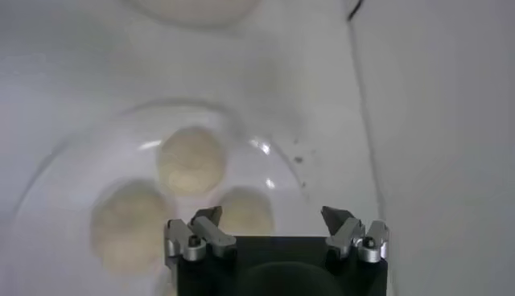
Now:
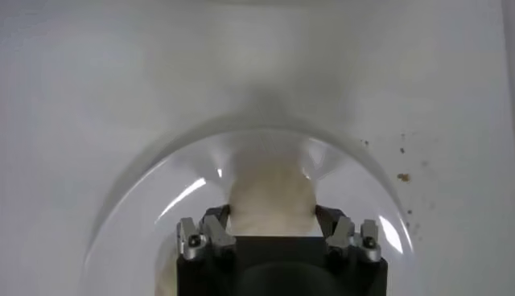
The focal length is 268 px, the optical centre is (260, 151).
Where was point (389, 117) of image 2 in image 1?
[290, 116]
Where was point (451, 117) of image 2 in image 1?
[332, 123]
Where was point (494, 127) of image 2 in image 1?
[360, 134]
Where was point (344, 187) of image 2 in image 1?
[255, 157]
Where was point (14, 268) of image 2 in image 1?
out of view
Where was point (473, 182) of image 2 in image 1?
[348, 169]
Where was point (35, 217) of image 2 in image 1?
out of view
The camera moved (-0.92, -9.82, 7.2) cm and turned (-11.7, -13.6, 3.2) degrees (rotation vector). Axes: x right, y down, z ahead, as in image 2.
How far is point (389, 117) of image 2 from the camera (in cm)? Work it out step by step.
In image 1: (290, 116)
Lens distortion: small
With the camera's turn undone = (290, 116) rotated by (11.7, 13.6, -3.2) degrees = (357, 50)
Parallax in y = 50 - 117 = -67 px
Pixels from centre = 50 - 151 = -101 px
Depth = (focal length * move down - pixels from centre * move ahead) / parallax = (268 * (-9.82) - (-101) * 7.2) / (-67) = (-2631.76 - (-727.2)) / (-67) = -1904.56 / (-67) = 28.4 cm
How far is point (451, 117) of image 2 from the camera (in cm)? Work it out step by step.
In image 1: (332, 123)
Lens distortion: small
With the camera's turn undone = (332, 123) rotated by (11.7, 13.6, -3.2) degrees = (408, 53)
Parallax in y = 53 - 117 = -64 px
Pixels from centre = 53 - 151 = -98 px
Depth = (focal length * move down - pixels from centre * move ahead) / parallax = (268 * (-9.82) - (-98) * 7.2) / (-64) = (-2631.76 - (-705.6)) / (-64) = -1926.16 / (-64) = 30.1 cm
